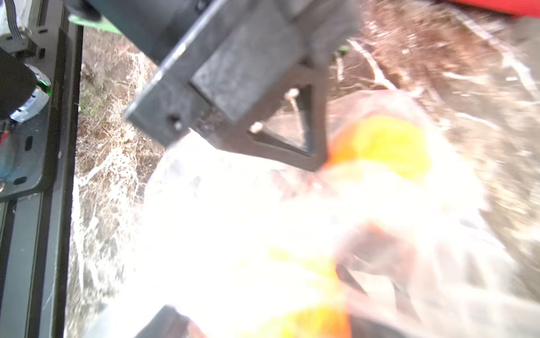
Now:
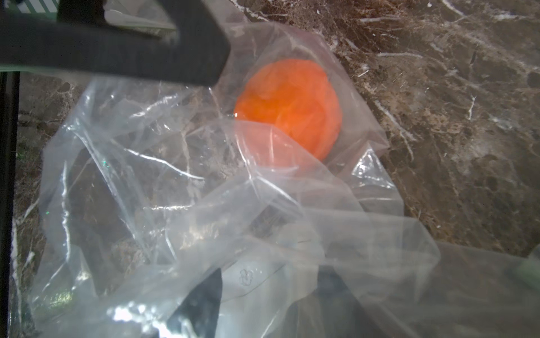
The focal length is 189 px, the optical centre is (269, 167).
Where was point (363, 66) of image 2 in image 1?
[443, 120]
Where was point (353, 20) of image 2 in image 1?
[436, 71]
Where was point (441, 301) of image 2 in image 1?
out of view
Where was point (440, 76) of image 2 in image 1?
[510, 152]
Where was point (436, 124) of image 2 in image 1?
[503, 198]
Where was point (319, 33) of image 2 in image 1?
[404, 74]
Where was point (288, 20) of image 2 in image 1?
[375, 50]
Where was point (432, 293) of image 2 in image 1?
out of view
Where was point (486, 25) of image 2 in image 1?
out of view
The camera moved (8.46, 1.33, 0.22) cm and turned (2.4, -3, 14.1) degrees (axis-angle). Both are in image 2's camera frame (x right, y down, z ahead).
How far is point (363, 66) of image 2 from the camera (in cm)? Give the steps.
In image 1: (443, 120)
Lens distortion: small, but non-square pixels can throw off triangulation
Depth ≈ 19.4 cm
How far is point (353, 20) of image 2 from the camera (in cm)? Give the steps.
In image 1: (436, 71)
Lens distortion: small, but non-square pixels can throw off triangulation
Depth ≈ 21.8 cm
